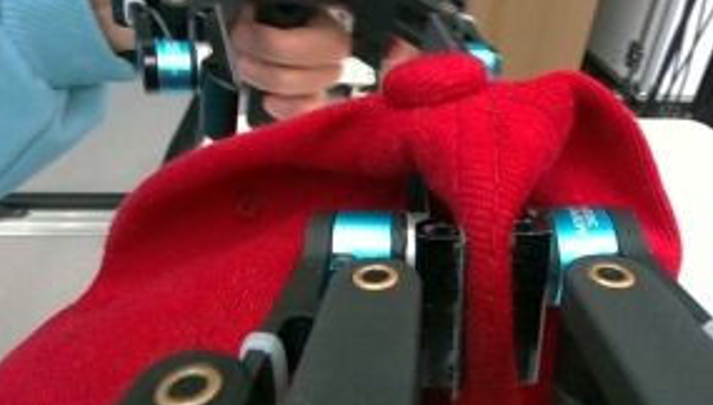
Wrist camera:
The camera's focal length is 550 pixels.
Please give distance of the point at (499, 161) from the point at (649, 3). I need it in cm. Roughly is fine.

Roughly 220 cm.

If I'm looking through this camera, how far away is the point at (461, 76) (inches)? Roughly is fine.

Roughly 4 in.

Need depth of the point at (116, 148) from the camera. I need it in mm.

Roughly 1961 mm.

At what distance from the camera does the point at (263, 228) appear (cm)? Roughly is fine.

Roughly 13 cm.

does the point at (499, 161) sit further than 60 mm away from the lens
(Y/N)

Y.

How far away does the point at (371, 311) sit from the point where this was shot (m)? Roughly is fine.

Roughly 0.07 m.

